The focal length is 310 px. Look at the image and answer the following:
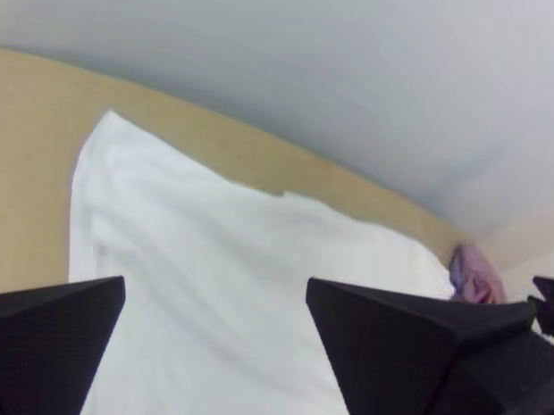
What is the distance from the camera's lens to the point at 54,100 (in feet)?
0.869

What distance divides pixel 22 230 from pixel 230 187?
0.229 m

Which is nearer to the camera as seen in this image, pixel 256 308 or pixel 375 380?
pixel 375 380

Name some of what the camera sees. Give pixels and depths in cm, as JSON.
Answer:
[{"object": "white cloth", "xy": [200, 229], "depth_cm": 31.0}]

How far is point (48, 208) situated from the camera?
0.228 meters

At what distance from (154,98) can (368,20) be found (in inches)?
10.96

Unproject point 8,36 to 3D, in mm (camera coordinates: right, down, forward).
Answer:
(-328, -229, 234)

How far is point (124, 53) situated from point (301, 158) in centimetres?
28.1

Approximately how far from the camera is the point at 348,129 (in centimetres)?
47.4

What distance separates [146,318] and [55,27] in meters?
0.353

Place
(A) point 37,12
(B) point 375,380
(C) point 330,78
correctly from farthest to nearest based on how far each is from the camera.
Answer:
(C) point 330,78
(A) point 37,12
(B) point 375,380

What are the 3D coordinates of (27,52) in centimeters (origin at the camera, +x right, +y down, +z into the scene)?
(-31.2, -21.0, 26.4)

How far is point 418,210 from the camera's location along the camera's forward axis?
0.594 m

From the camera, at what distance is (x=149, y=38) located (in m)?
0.303

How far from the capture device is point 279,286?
1.108 ft

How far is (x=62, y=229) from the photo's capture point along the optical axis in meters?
0.230

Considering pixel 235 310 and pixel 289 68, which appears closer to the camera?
pixel 235 310

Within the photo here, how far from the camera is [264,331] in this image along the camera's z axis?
0.305 m
